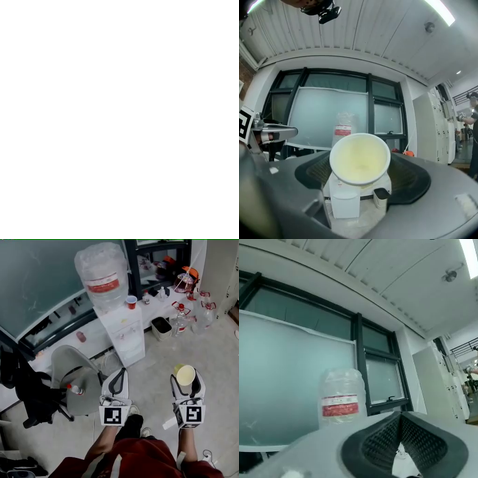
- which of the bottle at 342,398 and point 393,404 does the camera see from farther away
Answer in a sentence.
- Point 393,404, it's more distant.
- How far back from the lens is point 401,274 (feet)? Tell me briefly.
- 4.3 ft, roughly.
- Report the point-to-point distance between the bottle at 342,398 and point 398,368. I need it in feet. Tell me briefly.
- roughly 5.2 ft
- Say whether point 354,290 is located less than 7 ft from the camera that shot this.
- Yes.
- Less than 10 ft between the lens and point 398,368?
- Yes.
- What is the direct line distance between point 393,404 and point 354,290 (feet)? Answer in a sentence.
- I'd say 6.0 ft.
